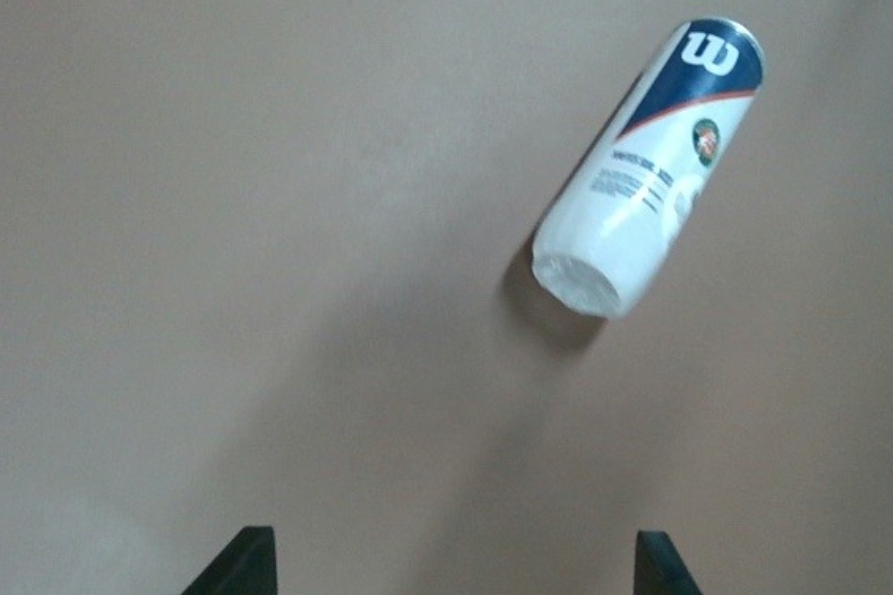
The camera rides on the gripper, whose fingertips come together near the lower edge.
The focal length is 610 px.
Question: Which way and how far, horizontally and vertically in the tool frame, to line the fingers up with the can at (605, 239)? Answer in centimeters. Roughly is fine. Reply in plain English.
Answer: The in-plane displacement from the gripper axis to the can at (605, 239) amounts to 7 centimeters right and 10 centimeters up.

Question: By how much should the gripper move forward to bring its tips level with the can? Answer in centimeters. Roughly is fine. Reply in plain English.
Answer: Along the tool axis, the can sits beyond the tool tip by 19 centimeters.

